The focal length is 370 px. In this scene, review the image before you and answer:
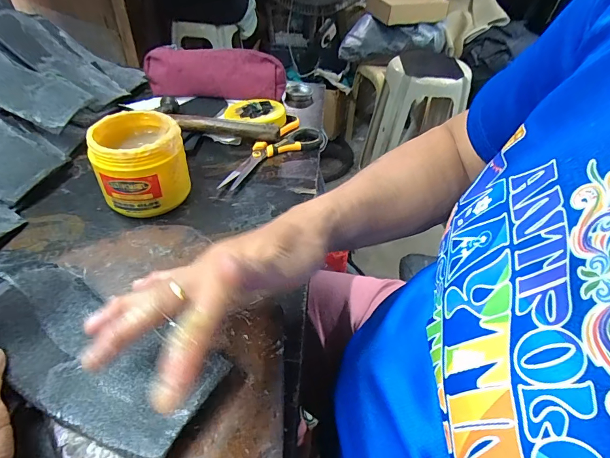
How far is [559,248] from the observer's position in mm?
166

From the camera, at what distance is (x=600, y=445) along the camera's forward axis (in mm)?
122

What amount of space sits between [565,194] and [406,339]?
0.459 feet

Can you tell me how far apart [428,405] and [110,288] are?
0.873ft

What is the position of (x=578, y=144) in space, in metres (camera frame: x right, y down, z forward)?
(0.131, -0.040, 0.182)

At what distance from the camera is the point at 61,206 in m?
0.419

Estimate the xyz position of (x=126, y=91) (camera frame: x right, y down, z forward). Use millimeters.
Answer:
(-291, -224, 592)

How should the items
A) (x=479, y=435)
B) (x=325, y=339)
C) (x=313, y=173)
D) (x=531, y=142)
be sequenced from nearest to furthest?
(x=479, y=435) < (x=531, y=142) < (x=325, y=339) < (x=313, y=173)

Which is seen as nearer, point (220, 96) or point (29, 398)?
point (29, 398)

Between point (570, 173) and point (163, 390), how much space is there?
0.758 ft

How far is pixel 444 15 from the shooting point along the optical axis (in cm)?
146.7

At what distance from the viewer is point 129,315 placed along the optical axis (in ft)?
0.719

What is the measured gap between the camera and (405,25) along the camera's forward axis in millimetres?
1417

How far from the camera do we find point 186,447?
0.233 metres

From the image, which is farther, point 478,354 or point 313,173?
point 313,173

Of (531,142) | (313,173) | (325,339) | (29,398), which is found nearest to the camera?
(531,142)

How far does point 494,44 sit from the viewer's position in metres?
1.499

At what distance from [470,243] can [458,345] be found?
6.0cm

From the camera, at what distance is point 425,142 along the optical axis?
13.65 inches

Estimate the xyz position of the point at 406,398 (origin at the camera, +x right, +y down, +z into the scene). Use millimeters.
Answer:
(64, 108, 237)

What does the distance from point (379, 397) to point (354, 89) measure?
5.236ft

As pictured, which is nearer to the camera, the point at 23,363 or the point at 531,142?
the point at 531,142
